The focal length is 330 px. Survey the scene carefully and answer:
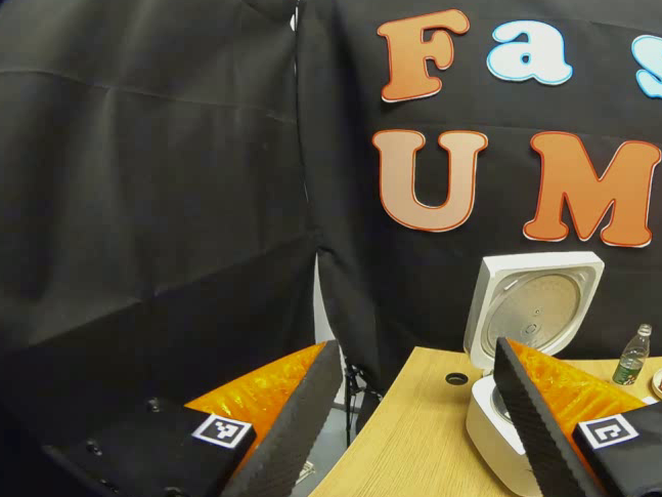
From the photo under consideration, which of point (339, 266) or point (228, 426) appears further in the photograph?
point (339, 266)

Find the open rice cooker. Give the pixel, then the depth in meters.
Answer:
[493, 444], 0.382 meters

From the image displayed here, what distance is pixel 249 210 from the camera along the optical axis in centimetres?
78.8

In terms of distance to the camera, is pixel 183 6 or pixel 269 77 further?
pixel 269 77

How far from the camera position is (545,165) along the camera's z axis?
63.5 centimetres

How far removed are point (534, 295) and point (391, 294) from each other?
24.34 inches

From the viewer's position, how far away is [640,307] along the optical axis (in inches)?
22.65

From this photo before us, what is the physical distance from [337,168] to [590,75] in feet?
2.61

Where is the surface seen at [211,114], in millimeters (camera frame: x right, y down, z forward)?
(-284, -319, 640)

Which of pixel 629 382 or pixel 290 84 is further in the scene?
pixel 290 84

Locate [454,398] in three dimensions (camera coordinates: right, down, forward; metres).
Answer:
(0.257, 0.403, 0.646)

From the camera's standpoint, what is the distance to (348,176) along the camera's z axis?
0.97m

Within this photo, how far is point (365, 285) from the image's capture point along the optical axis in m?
1.08

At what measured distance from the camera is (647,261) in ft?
1.79

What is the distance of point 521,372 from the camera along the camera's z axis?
10.3cm

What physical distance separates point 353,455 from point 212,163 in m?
0.71

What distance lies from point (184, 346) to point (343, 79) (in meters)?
0.93

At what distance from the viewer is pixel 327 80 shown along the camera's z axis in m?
0.90
